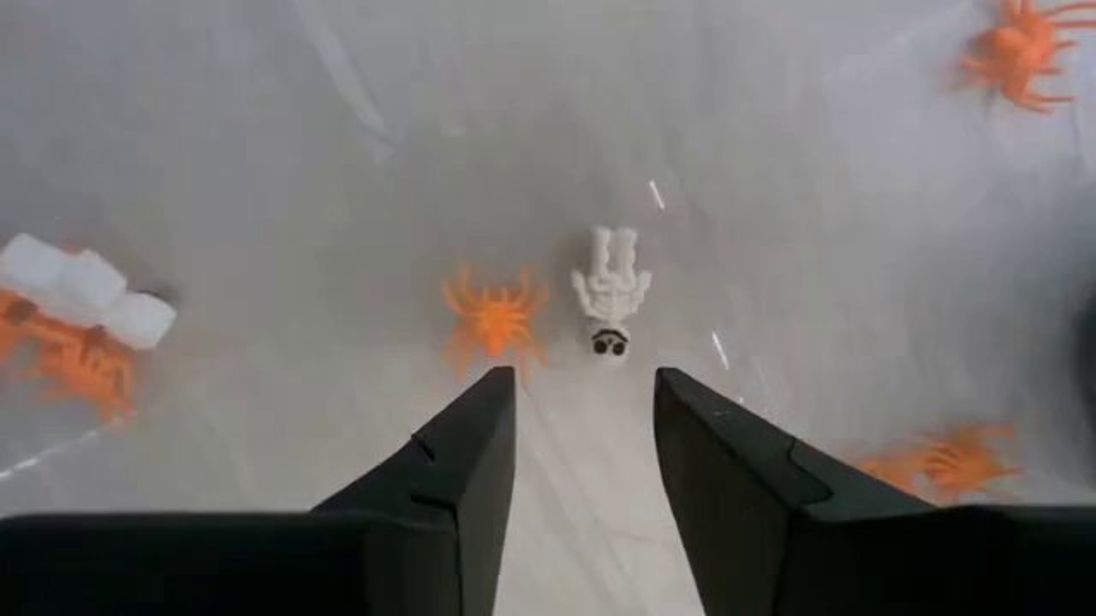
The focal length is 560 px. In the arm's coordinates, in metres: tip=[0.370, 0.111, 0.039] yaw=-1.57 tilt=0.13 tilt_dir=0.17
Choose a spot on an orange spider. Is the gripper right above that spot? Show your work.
Orange spider: at (492, 325)
Going straight down, the gripper lands at: (589, 350)
Offset right in the image ≈ -0.025 m
Offset up in the image ≈ 0.004 m
Image right, in the arm's axes = (cos(yaw), sin(yaw)) = (cos(-1.57), sin(-1.57)) = (0.001, -1.000)
Image up, in the arm's axes = (-sin(yaw), cos(yaw)) = (1.000, 0.001)
Move = offset right * image right + offset up * image up = -0.025 * (0.001, -1.000) + 0.004 * (1.000, 0.001) = (0.004, 0.025) m
New position = tip + move = (0.370, 0.111) + (0.004, 0.025) = (0.374, 0.136) m
Length of the move = sqrt(0.004^2 + 0.025^2) = 0.025 m
Lined up (within 0.02 m)? 0.025 >= 0.02, so no
